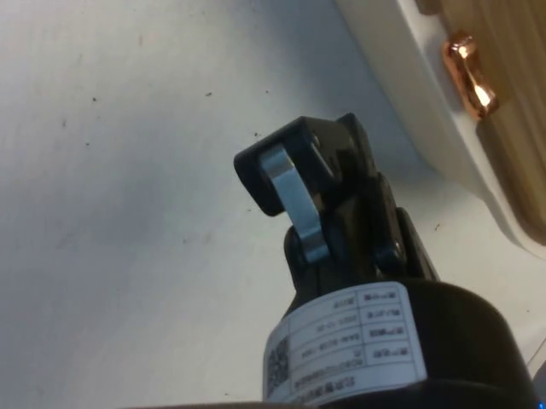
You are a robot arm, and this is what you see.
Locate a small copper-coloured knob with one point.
(467, 75)

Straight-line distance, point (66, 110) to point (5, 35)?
about 5.4 cm

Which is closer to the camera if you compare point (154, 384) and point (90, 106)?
point (90, 106)

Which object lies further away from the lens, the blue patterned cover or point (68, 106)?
not in view

